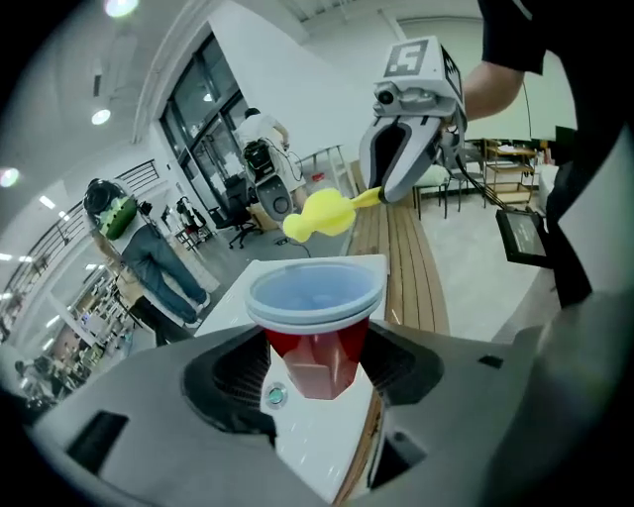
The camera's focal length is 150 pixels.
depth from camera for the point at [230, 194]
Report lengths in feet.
Approx. 7.4ft

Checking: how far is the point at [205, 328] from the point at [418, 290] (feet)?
Approx. 3.7ft

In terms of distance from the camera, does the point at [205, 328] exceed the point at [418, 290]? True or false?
False

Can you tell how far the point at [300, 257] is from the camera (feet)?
Approx. 4.5ft

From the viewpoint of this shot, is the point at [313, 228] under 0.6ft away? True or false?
True

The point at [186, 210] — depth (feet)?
Approx. 12.2ft

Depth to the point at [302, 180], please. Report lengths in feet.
Approx. 5.3ft

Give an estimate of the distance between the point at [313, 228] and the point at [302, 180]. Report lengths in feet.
Approx. 5.6ft

